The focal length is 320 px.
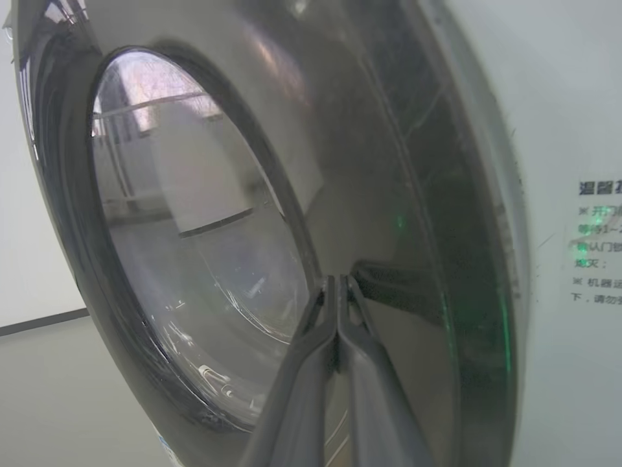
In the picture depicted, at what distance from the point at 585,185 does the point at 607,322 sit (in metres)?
0.042

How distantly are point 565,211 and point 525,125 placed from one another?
0.089 feet

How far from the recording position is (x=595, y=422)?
0.097 m

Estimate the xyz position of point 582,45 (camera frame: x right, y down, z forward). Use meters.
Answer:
(0.067, -0.046, 0.073)

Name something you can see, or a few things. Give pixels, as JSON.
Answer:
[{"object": "door", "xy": [379, 130]}]

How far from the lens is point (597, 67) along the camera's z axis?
0.072 m

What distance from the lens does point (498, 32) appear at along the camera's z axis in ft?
0.271

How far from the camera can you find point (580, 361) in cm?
9.5

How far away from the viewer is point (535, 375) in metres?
0.106

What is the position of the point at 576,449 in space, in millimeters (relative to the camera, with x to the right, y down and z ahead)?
(93, 76, 103)

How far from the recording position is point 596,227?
0.082 metres

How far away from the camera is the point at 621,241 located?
7.9 cm

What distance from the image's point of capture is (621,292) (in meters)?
0.083

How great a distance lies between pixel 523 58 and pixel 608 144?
3.1 cm

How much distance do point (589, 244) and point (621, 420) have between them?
0.060m
